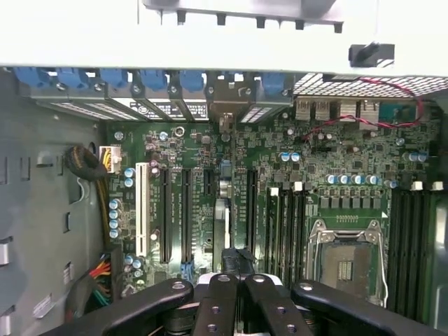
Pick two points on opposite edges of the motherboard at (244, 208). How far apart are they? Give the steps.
Physical span ≈ 27.4 cm
Opposite edges: (110, 211), (393, 205)
Span in pixels = √((393 − 110)² + (211 − 205)²) = 283 px
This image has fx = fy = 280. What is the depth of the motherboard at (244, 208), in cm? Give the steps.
Distance from the camera = focal length × physical span / span in pixels = 280 × 27.4 / 283 = 27.1 cm
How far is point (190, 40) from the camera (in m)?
0.11
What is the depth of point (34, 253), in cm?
16.7
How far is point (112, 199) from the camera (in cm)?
26.0
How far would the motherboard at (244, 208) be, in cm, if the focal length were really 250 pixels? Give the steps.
Distance from the camera = focal length × physical span / span in pixels = 250 × 27.4 / 283 = 24.2 cm
